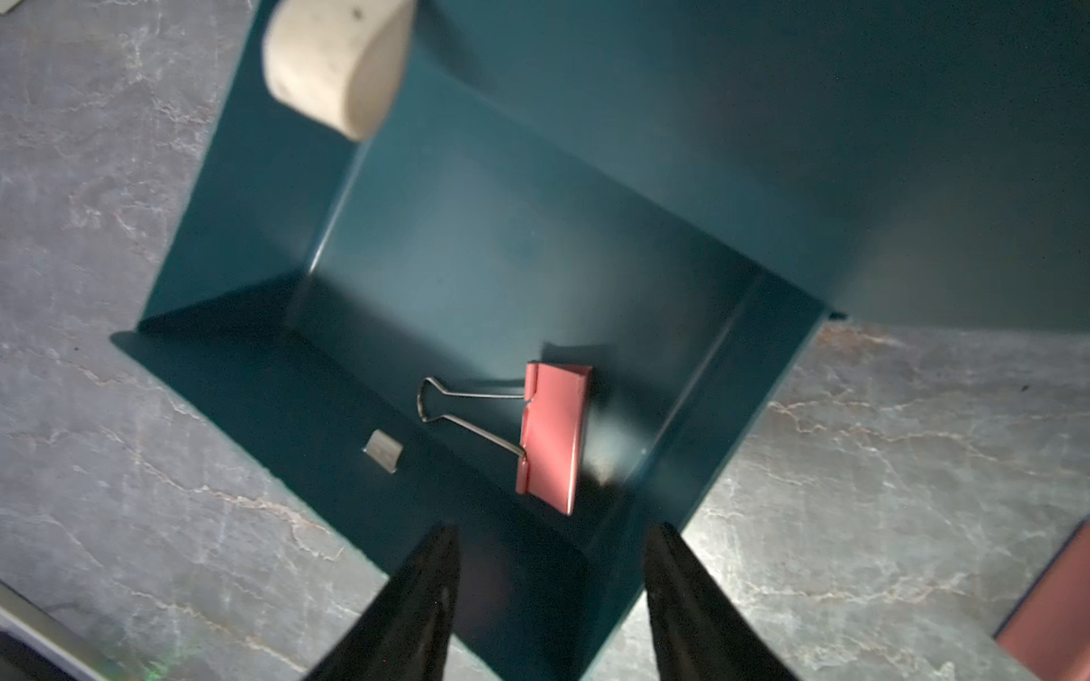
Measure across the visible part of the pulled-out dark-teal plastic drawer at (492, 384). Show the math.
Real size: about 18.7 cm
Endpoints: (191, 197), (694, 509)
Size in pixels = sqrt((694 - 191)^2 + (509 - 197)^2) = 592 px
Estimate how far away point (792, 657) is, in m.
0.150
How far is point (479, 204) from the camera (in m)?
0.168
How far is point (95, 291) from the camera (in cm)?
22.0
